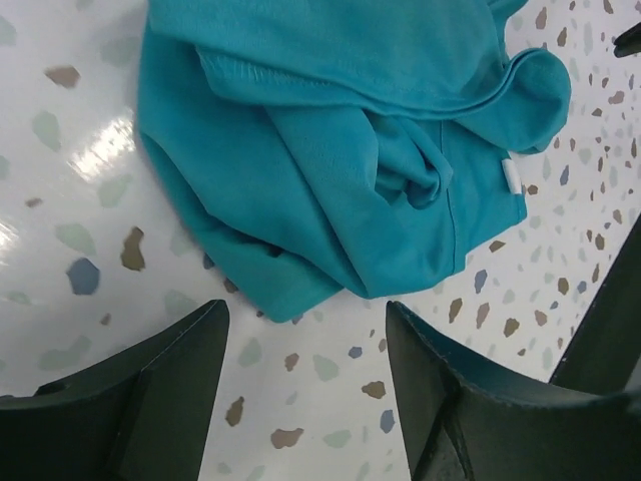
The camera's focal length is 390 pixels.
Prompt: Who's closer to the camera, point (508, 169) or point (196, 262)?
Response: It's point (196, 262).

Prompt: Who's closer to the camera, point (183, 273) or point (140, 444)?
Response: It's point (140, 444).

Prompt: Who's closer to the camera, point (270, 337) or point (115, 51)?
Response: It's point (115, 51).

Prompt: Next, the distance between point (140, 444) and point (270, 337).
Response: Approximately 0.132 metres.

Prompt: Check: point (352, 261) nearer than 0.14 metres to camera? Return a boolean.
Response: false

